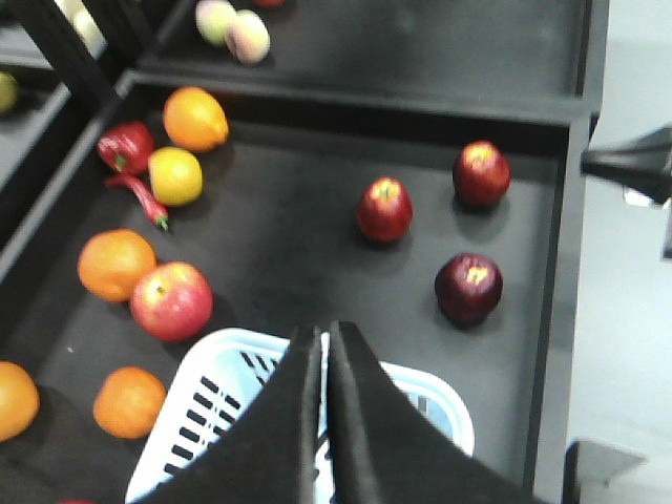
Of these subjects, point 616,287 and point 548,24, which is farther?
point 616,287

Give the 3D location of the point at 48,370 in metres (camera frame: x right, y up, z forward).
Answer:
(-0.366, -0.188, 0.701)

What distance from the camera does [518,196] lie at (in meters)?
0.71

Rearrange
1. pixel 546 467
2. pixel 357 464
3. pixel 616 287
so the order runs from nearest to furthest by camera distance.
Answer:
pixel 357 464, pixel 546 467, pixel 616 287

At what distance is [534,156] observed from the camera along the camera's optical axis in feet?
2.44

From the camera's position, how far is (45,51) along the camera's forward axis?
2.538ft

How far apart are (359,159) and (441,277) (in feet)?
0.90

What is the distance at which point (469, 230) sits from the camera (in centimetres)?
69.9

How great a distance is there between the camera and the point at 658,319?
1065 mm

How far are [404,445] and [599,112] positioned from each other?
2.370 ft

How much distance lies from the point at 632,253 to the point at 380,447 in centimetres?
155.3

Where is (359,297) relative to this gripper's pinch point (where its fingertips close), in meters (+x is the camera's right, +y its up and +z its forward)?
(0.049, -0.059, 0.555)

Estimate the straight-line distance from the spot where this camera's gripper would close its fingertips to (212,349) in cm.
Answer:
42.3

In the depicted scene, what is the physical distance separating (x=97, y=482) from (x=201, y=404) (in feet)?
0.68

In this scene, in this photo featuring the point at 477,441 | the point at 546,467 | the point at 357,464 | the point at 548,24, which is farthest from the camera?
the point at 548,24

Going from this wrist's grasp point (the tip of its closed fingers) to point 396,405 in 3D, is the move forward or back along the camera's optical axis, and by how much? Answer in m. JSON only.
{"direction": "back", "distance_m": 0.038}

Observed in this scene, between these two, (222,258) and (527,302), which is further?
(222,258)

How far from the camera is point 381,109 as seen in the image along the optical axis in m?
0.77

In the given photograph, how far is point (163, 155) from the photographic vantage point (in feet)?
2.52

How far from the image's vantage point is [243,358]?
547mm

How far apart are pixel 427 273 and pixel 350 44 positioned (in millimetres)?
488

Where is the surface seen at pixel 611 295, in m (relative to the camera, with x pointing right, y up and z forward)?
(0.614, -0.139, 1.104)

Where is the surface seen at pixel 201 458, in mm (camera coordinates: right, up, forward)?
(-16, -30, 68)

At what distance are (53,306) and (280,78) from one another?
487 mm

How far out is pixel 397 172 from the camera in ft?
2.54

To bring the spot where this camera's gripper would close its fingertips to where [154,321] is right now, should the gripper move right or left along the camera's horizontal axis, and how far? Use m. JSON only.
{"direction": "left", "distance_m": 0.201}

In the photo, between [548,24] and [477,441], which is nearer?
[477,441]
